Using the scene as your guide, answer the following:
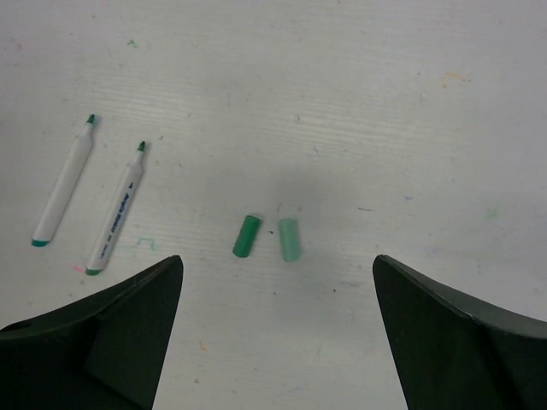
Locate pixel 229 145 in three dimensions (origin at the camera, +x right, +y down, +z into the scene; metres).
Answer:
(-0.037, -0.047, 0.247)

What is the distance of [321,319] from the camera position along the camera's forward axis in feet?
0.860

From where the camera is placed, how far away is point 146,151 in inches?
9.85

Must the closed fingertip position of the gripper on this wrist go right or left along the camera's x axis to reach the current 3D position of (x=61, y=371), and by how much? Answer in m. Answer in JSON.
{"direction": "left", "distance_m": 0.042}

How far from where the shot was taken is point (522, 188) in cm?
24.0

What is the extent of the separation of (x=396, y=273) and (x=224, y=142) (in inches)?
6.57

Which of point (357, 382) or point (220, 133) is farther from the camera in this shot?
point (357, 382)

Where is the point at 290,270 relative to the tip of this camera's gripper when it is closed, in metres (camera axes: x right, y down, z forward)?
(0.009, 0.028, 0.108)

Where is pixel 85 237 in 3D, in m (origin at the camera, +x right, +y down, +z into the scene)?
(-0.153, 0.022, 0.262)

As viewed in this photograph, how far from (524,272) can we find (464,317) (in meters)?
0.217

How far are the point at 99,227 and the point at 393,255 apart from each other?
0.745ft

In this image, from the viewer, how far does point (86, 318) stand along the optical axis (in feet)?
0.271

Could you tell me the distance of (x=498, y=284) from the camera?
0.823 feet

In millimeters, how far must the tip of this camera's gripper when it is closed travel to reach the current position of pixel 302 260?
110

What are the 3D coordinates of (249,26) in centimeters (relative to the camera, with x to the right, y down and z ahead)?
(-2.2, -12.9, 23.4)

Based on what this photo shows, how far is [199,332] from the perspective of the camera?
0.269 m

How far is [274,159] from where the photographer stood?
246 millimetres

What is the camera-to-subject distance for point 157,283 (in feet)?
0.385

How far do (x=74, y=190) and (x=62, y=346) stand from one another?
0.745 feet

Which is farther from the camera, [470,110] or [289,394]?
[289,394]

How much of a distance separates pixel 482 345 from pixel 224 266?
0.209 m

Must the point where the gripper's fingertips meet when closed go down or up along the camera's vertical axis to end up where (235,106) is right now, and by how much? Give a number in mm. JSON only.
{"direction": "up", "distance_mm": 93}

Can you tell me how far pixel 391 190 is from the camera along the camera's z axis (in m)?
0.245
